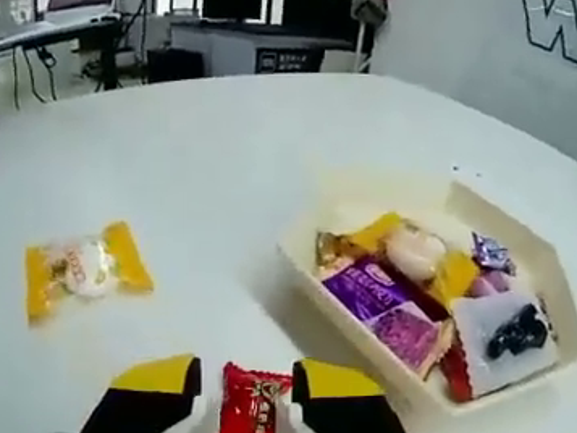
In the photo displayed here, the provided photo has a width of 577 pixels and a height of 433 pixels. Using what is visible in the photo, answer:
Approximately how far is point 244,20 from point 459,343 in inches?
117.29

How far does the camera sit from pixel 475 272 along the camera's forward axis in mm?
185

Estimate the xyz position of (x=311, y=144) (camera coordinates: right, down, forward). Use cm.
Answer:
(2.7, -8.3, 38.9)

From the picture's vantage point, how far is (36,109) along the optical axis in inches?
15.81

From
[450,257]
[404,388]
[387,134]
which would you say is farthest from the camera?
[387,134]

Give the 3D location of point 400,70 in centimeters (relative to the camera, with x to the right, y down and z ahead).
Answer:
(87.6, -108.8, 233.2)

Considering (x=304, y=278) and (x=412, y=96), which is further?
(x=412, y=96)

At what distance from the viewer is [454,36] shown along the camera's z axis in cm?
199.2

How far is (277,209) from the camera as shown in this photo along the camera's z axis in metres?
0.27

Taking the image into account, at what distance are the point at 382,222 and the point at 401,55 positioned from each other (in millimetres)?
2519

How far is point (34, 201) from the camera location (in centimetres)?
22.1

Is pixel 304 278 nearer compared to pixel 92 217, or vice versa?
pixel 304 278

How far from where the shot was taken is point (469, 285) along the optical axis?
175mm

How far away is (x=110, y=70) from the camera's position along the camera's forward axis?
68.9 centimetres

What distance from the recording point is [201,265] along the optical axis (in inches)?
7.89

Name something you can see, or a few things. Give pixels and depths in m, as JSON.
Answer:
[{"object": "small red snack packet", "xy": [252, 411], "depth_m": 0.127}, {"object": "cream tray", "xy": [320, 286], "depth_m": 0.152}, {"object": "yellow snack packet", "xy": [86, 269], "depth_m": 0.156}, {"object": "white round table", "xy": [189, 173], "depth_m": 0.294}]

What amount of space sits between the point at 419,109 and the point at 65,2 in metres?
0.84

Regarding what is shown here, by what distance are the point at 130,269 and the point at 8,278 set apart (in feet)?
0.28
